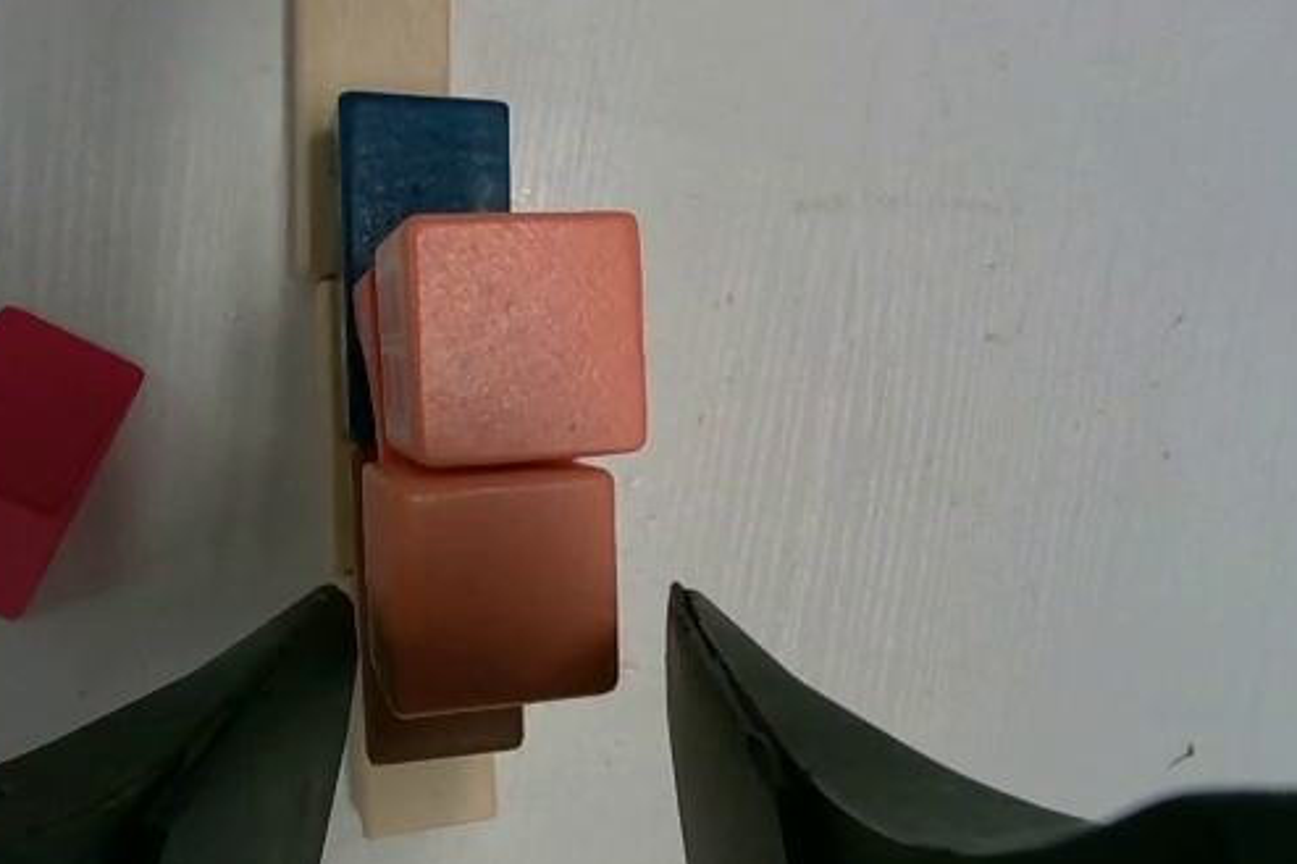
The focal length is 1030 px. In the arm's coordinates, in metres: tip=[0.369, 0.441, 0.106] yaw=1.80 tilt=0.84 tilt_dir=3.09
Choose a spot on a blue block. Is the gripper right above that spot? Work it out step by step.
Blue block: pixel (413, 153)
Spot straight below the gripper: (508, 610)
Offset right in the image ≈ -0.008 m
Offset up in the image ≈ 0.073 m
Image right, in the arm's axes = (cos(yaw), sin(yaw)) = (cos(1.80), sin(1.80)) = (-0.227, 0.974)
Image up, in the arm's axes = (-sin(yaw), cos(yaw)) = (-0.974, -0.227)
Move = offset right × image right + offset up × image up = -0.008 × (-0.227, 0.974) + 0.073 × (-0.974, -0.227) = (-0.069, -0.024) m
Goal = tip + move = (0.369, 0.441) + (-0.069, -0.024) = (0.300, 0.417) m
Distance to move = √((-0.069)² + (-0.024)²) = 0.073 m
Lined up (within 0.02 m)? 0.073 ≥ 0.02, so no
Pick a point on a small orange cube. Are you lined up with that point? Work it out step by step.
Small orange cube: pixel (489, 565)
Spot straight below the gripper: (508, 610)
Offset right in the image ≈ -0.008 m
Offset up in the image ≈ 0.009 m
Image right, in the arm's axes = (cos(yaw), sin(yaw)) = (cos(1.80), sin(1.80)) = (-0.227, 0.974)
Image up, in the arm's axes = (-sin(yaw), cos(yaw)) = (-0.974, -0.227)
Move = offset right × image right + offset up × image up = -0.008 × (-0.227, 0.974) + 0.009 × (-0.974, -0.227) = (-0.007, -0.010) m
Goal = tip + move = (0.369, 0.441) + (-0.007, -0.010) = (0.362, 0.431) m
Distance to move = √((-0.007)² + (-0.010)²) = 0.012 m
Lined up (within 0.02 m)? 0.012 < 0.02, so yes
